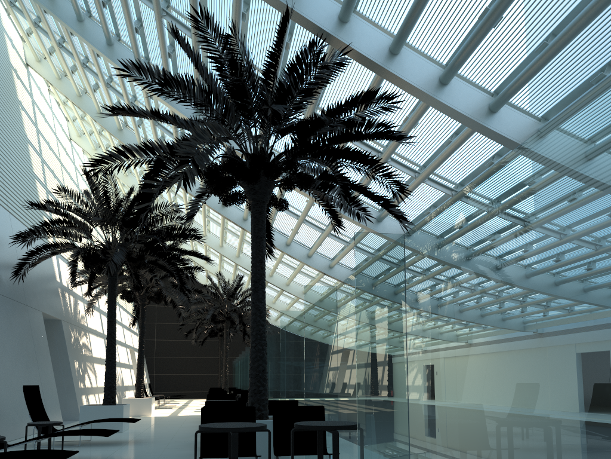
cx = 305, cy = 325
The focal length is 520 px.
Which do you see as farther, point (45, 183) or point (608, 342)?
point (45, 183)

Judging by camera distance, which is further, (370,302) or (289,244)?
(289,244)

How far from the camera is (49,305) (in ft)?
51.7

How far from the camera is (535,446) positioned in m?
3.01

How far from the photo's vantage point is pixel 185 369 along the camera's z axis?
37.5 metres

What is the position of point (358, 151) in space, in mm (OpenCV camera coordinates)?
(865, -2861, 8522)

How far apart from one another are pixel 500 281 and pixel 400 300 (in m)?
1.70

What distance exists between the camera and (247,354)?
21.7 metres

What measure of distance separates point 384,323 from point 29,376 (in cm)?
1080

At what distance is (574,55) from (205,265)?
904 inches

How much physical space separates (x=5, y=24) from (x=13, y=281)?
10496mm

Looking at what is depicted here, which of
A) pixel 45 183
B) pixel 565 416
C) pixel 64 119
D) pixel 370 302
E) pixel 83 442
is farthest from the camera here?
pixel 64 119

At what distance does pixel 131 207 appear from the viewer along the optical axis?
13.4 meters

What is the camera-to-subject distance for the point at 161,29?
11.6m

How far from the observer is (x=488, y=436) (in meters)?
3.52

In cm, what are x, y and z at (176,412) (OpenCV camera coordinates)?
(-524, 347, 2110)

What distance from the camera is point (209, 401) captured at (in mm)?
9029

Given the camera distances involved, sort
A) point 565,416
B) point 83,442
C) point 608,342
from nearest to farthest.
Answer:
point 608,342 → point 565,416 → point 83,442

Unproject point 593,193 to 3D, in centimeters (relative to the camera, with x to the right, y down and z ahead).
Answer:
(143, -66, 258)

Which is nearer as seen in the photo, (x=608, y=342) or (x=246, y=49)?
(x=608, y=342)

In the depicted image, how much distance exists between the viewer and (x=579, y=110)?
269 centimetres

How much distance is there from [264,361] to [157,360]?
30.8m

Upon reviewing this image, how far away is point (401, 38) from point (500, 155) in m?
3.46
